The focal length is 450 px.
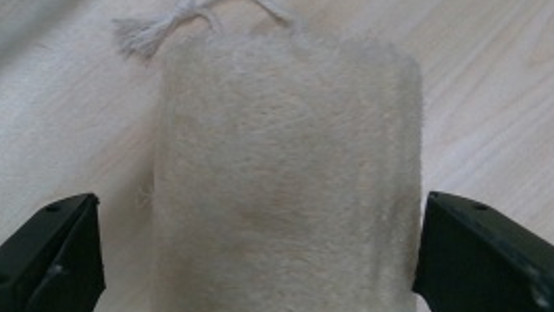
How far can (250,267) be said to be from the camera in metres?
0.090

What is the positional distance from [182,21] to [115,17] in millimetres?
19

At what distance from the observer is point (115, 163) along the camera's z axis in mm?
129

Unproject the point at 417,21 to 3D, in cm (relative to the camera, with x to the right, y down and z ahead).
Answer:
(4.4, -4.2, 15.4)

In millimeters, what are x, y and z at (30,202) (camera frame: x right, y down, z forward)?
(-72, 13, 123)

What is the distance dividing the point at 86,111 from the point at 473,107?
0.418 feet

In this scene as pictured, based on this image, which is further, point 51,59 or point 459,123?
point 459,123

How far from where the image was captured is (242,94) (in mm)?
73

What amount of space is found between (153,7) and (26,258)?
8.5cm

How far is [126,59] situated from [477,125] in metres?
0.120

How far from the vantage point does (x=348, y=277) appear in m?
0.094

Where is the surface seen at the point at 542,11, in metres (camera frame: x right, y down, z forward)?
(0.088, -0.048, 0.168)

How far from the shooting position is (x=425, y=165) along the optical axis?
0.163m

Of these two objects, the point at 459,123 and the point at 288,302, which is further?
the point at 459,123

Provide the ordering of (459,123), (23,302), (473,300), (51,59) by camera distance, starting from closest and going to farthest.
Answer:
(23,302) < (473,300) < (51,59) < (459,123)

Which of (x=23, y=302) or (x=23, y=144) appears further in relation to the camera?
(x=23, y=144)

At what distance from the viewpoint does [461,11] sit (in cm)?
15.9

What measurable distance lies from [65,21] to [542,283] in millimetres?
122

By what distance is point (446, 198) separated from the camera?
0.095 metres

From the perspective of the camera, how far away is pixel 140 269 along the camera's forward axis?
0.446 feet

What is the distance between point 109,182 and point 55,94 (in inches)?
1.14

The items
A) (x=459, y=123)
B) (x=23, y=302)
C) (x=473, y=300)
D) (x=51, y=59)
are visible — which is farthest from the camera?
(x=459, y=123)

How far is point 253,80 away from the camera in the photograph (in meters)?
0.073
